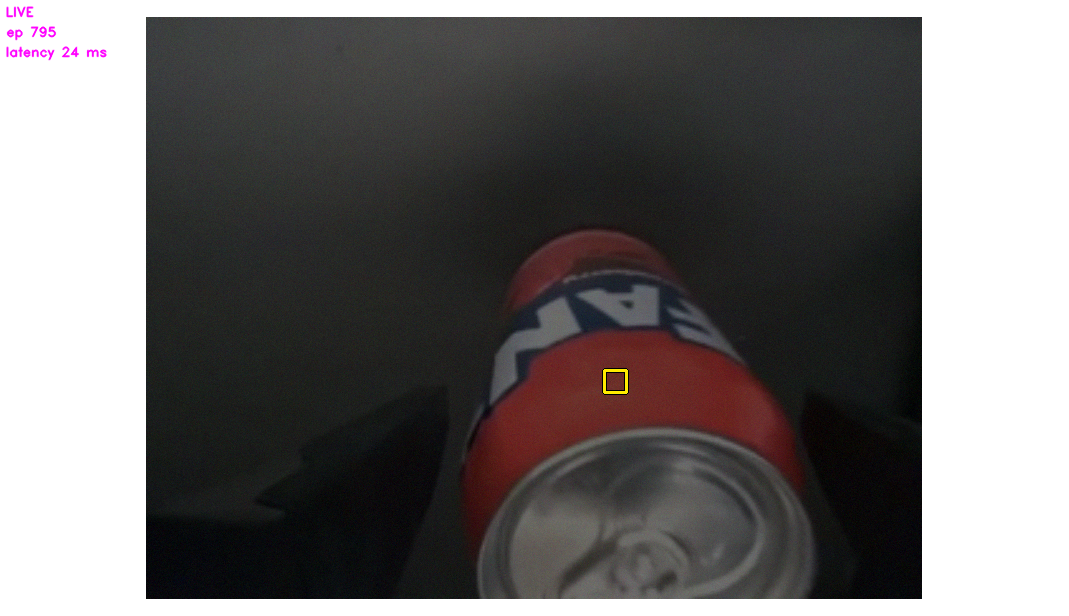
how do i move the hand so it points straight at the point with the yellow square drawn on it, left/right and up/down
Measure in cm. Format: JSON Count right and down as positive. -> {"right_cm": -0.4, "down_cm": -1.3}
